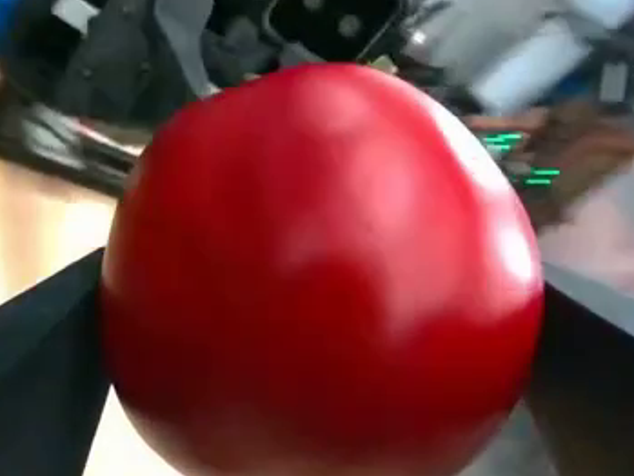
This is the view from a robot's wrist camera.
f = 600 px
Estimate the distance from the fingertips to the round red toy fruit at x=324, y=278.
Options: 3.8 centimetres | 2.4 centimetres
3.8 centimetres
